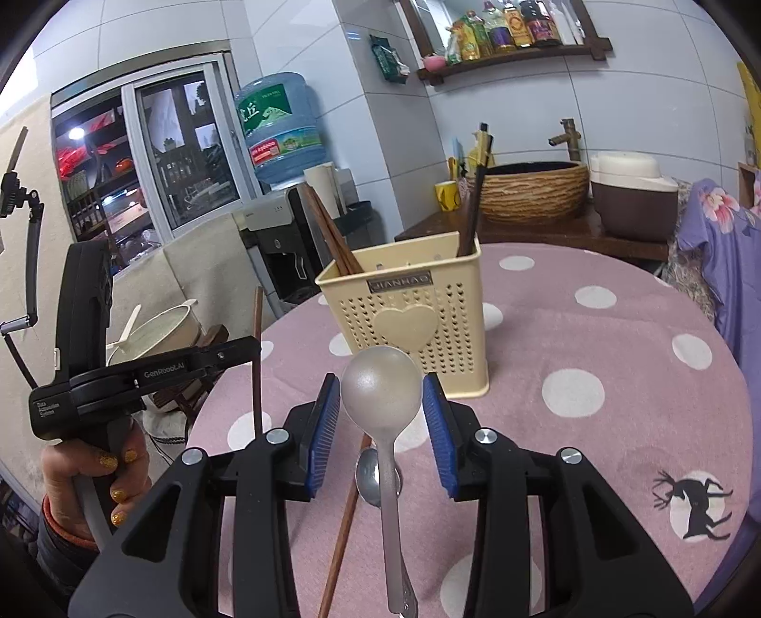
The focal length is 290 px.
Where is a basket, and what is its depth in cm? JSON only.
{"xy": [416, 299], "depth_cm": 23.7}
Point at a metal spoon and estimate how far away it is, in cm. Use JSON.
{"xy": [365, 475], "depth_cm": 22.3}
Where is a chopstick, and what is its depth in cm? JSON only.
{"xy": [342, 541], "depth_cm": 17.9}
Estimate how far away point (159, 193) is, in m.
0.752
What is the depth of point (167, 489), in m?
0.050
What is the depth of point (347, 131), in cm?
85.0
